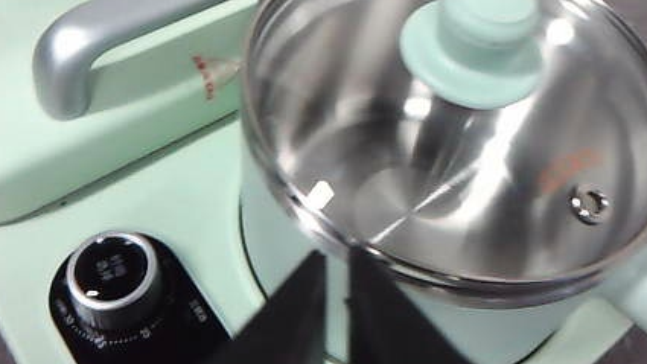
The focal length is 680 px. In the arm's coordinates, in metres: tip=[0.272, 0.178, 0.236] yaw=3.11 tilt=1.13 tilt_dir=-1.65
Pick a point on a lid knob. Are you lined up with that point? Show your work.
Lid knob: at (469, 47)
Spot straight below the gripper: below the picture
Gap right in the picture ≈ 0.045 m
Gap up in the picture ≈ 0.097 m
Picture right, in the arm's axes = (cos(yaw), sin(yaw)) = (cos(3.11), sin(3.11)) = (-1.000, 0.032)
Picture up, in the arm's axes = (-sin(yaw), cos(yaw)) = (-0.032, -1.000)
Move = gap right × picture right + gap up × picture up = 0.045 × (-1.000, 0.032) + 0.097 × (-0.032, -1.000) = (-0.048, -0.096) m
Target = tip + move = (0.272, 0.178) + (-0.048, -0.096) = (0.224, 0.082) m
Length of the move = √((-0.048)² + (-0.096)²) = 0.107 m
Lined up (within 0.02 m)? 0.107 ≥ 0.02, so no
